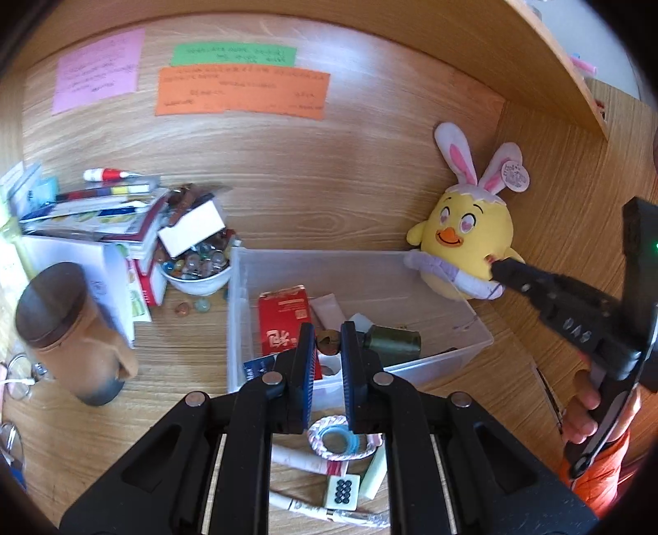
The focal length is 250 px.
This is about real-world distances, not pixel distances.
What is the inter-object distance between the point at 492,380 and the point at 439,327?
0.112 meters

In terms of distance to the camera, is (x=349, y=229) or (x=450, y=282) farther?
(x=349, y=229)

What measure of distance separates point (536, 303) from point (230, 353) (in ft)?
0.710

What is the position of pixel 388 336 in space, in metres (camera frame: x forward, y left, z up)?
(0.238, -0.059, -0.069)

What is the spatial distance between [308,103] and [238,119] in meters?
0.086

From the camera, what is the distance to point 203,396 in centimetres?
6.3

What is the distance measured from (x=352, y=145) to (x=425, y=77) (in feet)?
0.511

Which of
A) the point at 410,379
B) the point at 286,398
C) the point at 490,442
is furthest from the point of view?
the point at 410,379

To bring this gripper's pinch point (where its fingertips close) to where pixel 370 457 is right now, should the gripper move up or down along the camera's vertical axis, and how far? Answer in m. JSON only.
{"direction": "down", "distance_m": 0.139}

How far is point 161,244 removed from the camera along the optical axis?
248 mm

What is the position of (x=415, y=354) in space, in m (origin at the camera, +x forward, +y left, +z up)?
(0.228, -0.086, -0.087)

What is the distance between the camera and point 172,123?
0.222 metres

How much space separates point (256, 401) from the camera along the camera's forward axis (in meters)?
0.063

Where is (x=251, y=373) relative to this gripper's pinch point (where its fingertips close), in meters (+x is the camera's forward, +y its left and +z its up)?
(0.067, 0.067, -0.058)

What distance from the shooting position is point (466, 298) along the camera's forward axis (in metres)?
0.312

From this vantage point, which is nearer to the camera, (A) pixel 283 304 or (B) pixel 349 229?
(A) pixel 283 304

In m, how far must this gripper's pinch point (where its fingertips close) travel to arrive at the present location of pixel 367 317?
0.199

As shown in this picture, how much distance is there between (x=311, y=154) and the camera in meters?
0.307

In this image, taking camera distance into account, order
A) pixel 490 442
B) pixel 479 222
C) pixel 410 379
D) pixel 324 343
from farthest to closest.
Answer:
1. pixel 479 222
2. pixel 410 379
3. pixel 324 343
4. pixel 490 442

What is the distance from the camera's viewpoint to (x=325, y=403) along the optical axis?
19.9 centimetres

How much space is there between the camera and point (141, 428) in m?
0.146

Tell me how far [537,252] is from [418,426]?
39.7cm

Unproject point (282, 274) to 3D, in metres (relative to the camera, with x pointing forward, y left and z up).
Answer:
(0.291, 0.054, -0.010)

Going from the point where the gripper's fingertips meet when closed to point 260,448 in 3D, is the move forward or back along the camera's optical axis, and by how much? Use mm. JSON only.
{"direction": "back", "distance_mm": 85}

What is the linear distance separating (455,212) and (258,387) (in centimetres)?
35.1

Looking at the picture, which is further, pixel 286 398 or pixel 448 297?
pixel 448 297

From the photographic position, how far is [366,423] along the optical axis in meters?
0.063
